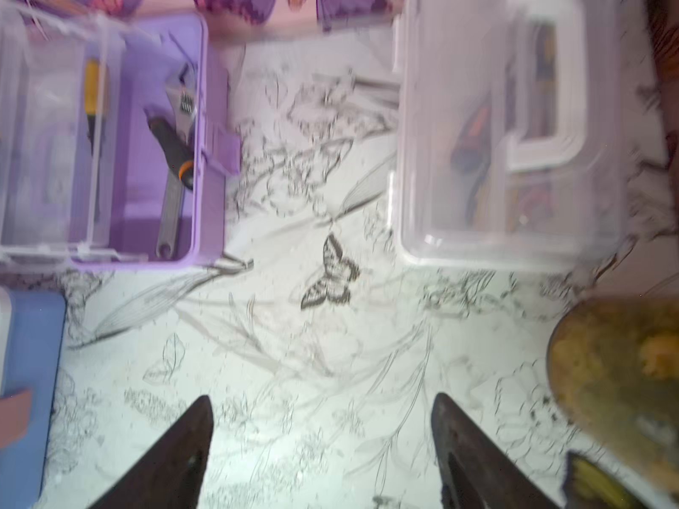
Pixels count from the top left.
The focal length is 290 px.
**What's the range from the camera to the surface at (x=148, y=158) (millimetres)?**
369mm

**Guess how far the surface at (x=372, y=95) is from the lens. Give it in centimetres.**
35.4cm

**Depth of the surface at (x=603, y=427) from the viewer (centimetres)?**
26.1cm

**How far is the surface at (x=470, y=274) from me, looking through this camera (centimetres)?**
33.0cm

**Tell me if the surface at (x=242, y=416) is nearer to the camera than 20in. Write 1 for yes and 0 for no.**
1

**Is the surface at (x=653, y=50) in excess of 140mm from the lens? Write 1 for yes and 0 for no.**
1

